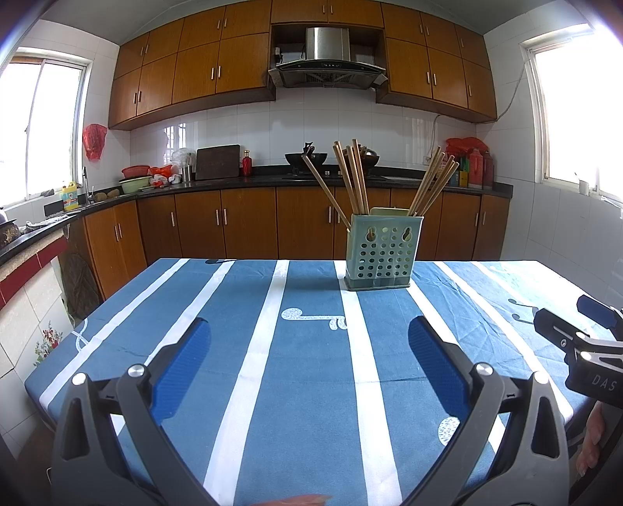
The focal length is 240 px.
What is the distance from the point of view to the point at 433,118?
177.4cm

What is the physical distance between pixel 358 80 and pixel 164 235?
6.375ft

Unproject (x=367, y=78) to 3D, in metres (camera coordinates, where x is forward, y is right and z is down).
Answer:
(1.437, 0.440, -1.352)

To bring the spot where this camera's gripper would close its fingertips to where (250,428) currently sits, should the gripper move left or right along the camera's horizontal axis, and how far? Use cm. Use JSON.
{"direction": "left", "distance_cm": 5.5}

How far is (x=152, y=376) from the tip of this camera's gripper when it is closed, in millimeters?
88

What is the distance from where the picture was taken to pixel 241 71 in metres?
1.338

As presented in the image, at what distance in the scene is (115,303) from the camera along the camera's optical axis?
339 millimetres

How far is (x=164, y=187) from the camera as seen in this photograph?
165.7cm

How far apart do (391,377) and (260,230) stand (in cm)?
143.0

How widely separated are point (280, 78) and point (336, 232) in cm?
128.3

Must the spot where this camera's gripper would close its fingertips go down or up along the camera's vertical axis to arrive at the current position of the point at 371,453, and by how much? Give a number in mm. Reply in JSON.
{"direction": "down", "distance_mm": 139}

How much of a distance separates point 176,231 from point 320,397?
1.706m

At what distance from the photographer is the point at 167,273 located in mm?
475

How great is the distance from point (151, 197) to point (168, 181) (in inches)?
18.42

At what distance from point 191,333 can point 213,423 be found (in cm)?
15.4

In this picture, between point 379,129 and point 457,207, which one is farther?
point 379,129

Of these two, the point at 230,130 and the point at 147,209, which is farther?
the point at 230,130

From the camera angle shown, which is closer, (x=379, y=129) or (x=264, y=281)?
(x=264, y=281)

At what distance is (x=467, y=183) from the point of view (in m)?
1.719

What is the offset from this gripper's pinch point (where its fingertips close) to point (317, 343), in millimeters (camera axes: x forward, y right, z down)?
(167, 9, 82)

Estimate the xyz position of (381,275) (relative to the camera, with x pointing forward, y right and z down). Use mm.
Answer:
(426, 130, 40)

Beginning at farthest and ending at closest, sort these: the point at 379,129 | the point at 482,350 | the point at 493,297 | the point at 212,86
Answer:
the point at 379,129
the point at 212,86
the point at 493,297
the point at 482,350

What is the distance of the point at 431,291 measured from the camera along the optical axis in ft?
1.379

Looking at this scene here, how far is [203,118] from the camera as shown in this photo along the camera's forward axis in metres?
1.787

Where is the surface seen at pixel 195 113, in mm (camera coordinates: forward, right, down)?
(1766, -1078, -1314)

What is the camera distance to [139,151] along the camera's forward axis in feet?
6.083

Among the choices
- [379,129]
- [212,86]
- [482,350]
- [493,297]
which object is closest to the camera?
[482,350]
